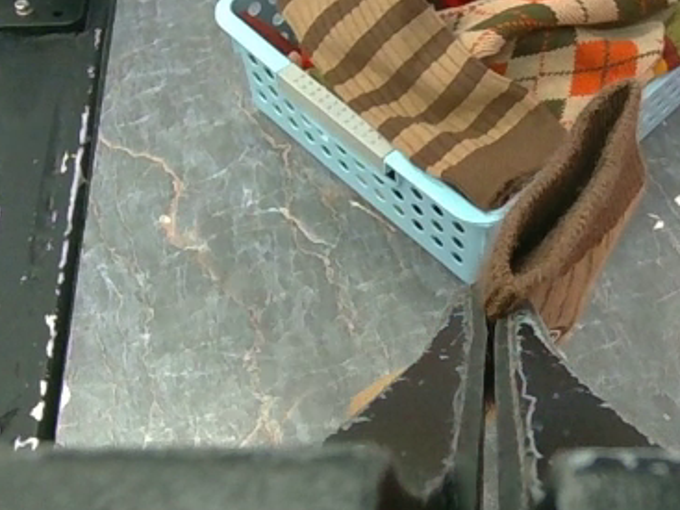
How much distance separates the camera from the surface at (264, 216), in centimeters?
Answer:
47.8 centimeters
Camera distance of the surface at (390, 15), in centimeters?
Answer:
38.6 centimeters
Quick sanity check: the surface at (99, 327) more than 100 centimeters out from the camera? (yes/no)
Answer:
no
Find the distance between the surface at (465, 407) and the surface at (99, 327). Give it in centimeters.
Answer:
38.0 centimeters
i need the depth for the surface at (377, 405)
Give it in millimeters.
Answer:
93 millimeters
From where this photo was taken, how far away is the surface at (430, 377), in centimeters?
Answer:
9.9 centimeters
